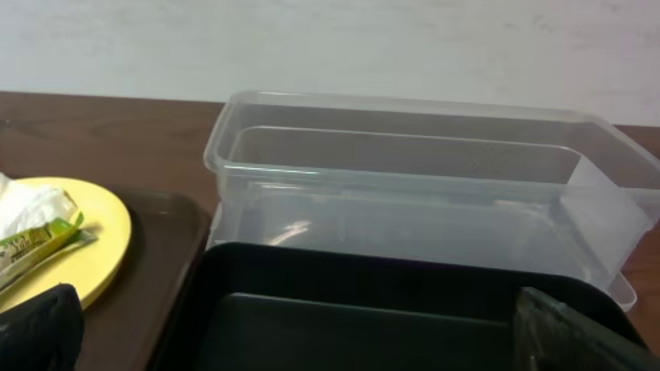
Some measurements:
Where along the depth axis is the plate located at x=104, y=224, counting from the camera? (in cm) 34.1 cm.
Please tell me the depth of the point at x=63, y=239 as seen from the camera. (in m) 0.314 m.
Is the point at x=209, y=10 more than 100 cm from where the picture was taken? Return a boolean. False
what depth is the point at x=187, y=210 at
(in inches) 15.0 in.
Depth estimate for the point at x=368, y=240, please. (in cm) 33.6 cm.
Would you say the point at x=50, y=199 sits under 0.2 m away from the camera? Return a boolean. False
